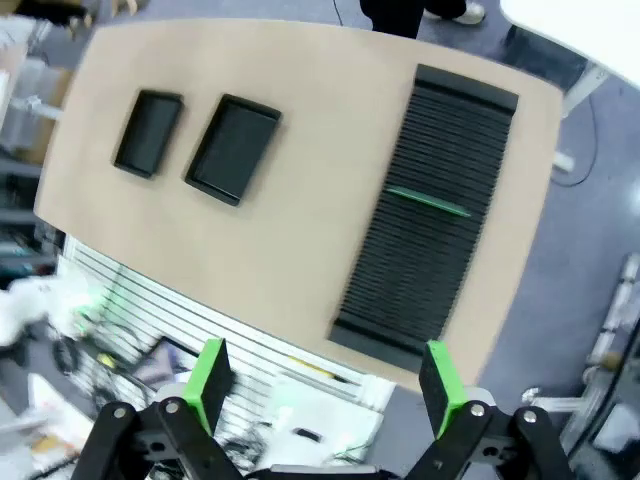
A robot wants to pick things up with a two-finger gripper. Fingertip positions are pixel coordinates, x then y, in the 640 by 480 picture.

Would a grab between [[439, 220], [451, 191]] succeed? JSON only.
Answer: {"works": true}

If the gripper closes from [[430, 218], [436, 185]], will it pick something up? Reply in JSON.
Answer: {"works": true}

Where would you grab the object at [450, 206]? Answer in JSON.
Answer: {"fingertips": [[424, 210], [430, 190]]}

